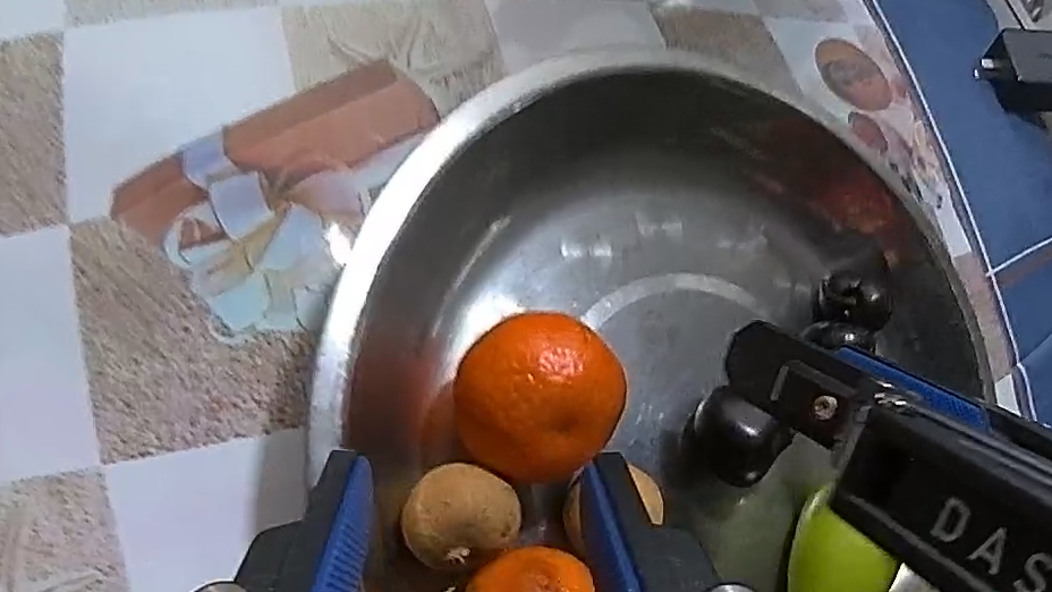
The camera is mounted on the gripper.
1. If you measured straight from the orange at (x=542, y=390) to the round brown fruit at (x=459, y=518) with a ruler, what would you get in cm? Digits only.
3.3
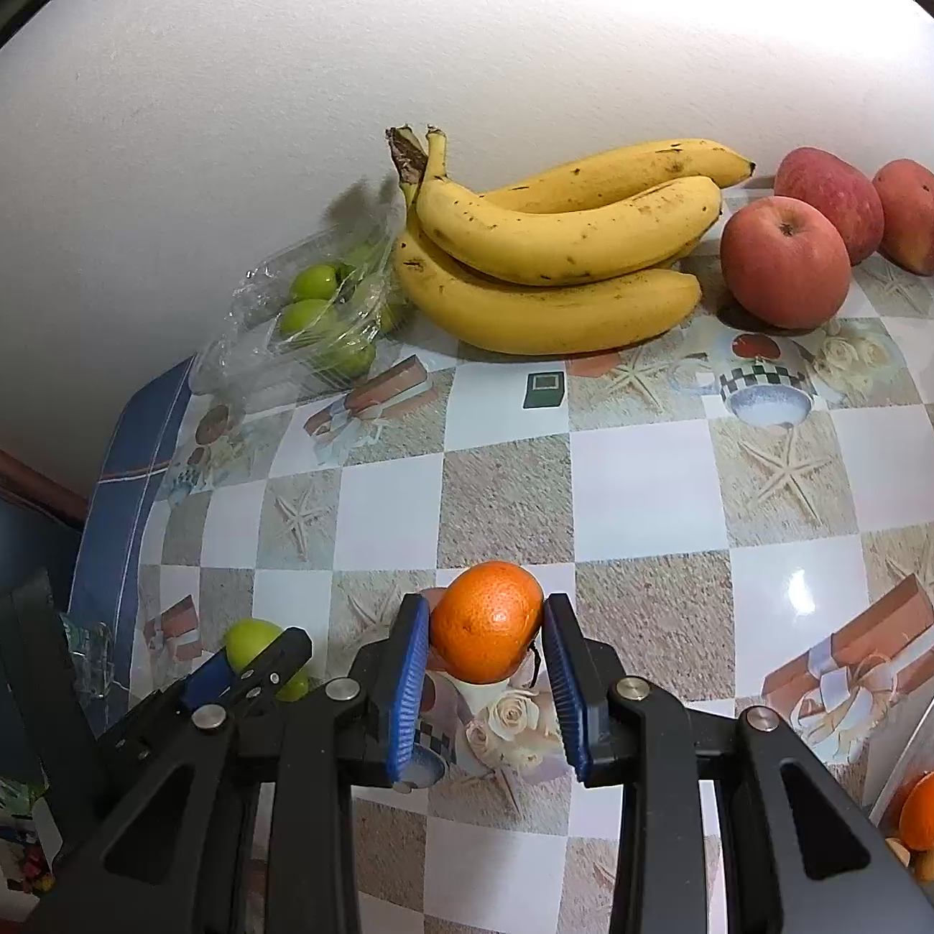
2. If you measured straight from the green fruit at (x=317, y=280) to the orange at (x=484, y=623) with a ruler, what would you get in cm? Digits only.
31.2
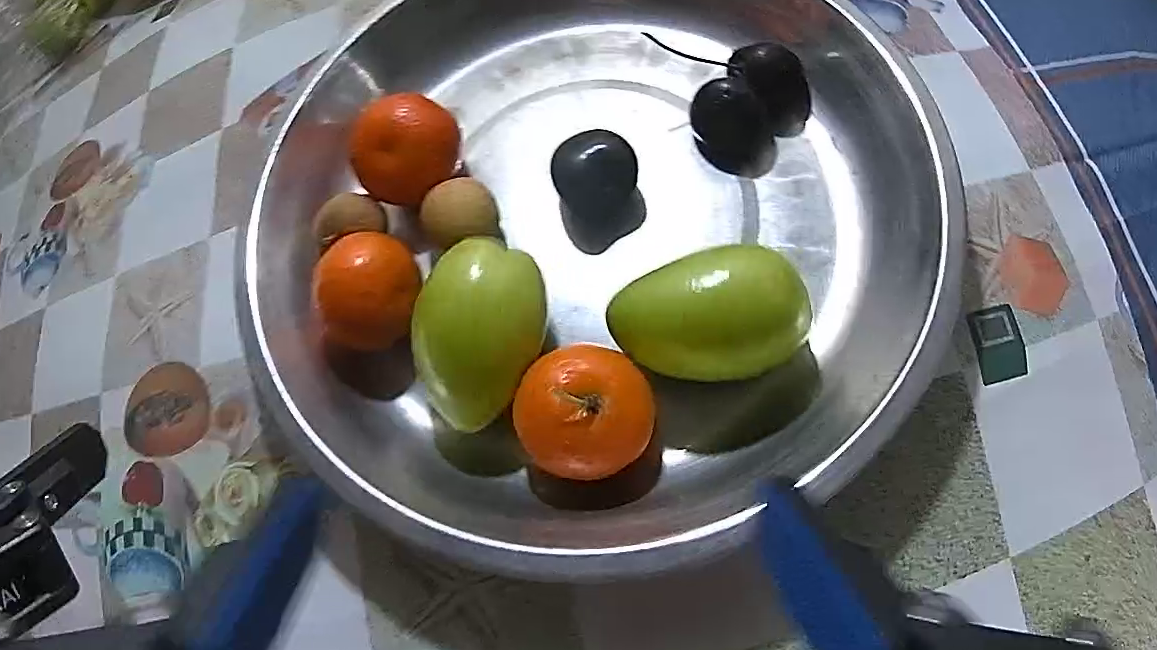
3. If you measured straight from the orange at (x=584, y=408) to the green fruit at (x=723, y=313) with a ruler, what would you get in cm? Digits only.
4.3
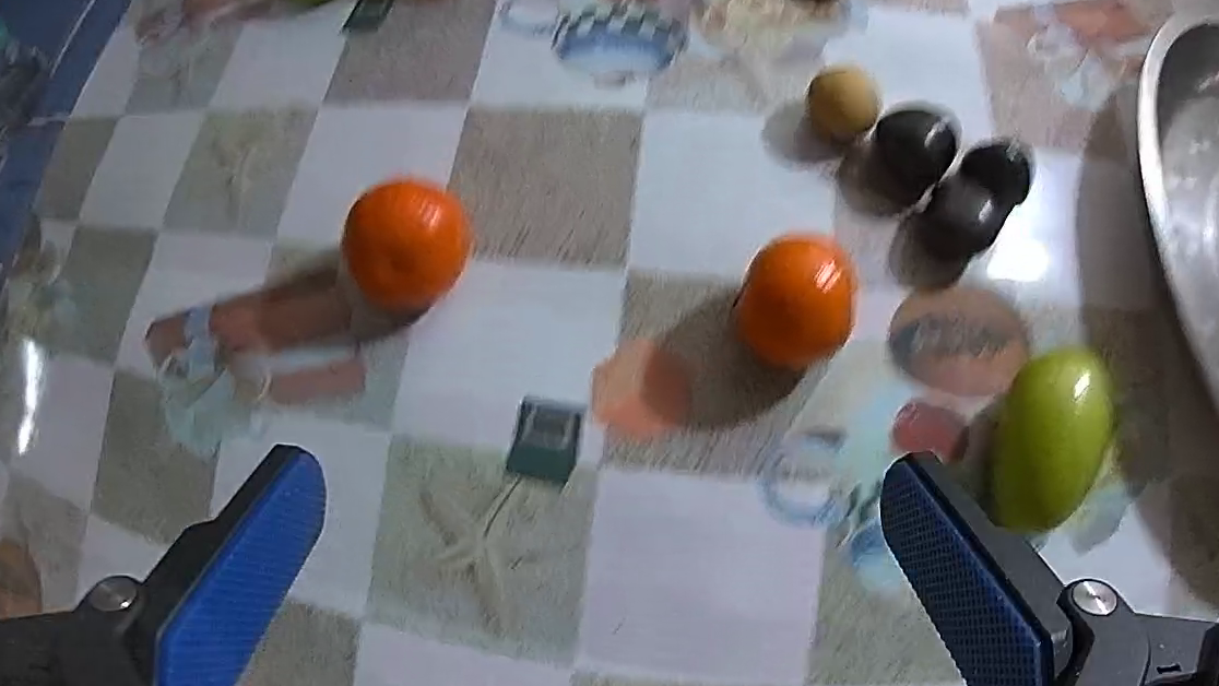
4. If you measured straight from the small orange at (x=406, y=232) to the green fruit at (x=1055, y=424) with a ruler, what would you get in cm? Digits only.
19.2
